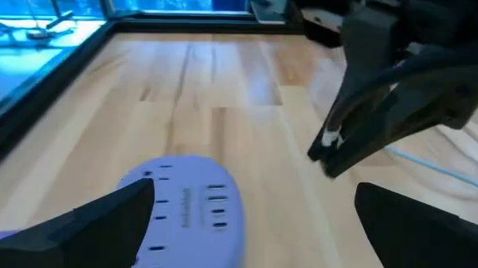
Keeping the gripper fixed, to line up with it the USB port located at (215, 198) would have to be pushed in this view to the right.
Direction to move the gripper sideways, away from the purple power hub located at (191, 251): right.
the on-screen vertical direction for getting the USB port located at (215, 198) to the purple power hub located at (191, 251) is down
